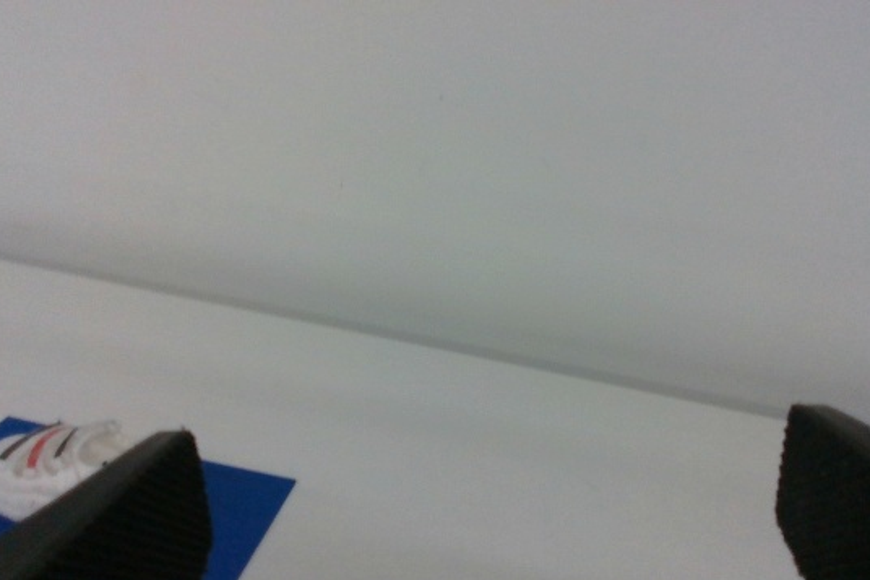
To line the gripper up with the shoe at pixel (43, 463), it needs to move 23.6 centimeters left.
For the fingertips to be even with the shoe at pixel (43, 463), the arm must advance 23.9 centimeters.
